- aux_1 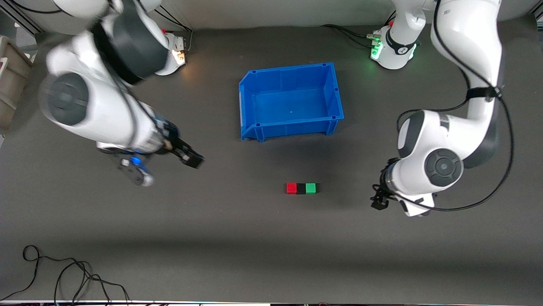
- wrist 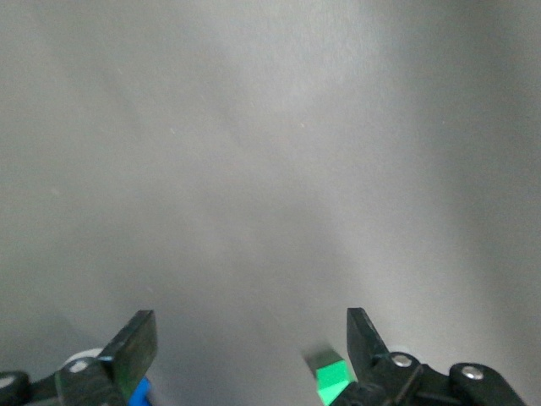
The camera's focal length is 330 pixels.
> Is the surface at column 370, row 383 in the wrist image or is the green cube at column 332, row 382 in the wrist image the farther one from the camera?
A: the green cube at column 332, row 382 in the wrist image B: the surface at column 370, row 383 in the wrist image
A: the green cube at column 332, row 382 in the wrist image
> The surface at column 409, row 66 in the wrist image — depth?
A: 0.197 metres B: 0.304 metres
B: 0.304 metres
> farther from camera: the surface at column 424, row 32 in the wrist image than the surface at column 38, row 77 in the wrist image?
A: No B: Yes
A: No
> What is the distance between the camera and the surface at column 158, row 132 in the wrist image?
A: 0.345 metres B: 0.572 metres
A: 0.345 metres
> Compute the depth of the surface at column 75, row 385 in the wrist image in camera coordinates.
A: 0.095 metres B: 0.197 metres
A: 0.095 metres
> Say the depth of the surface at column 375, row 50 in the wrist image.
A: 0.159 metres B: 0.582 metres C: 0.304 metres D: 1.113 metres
C: 0.304 metres
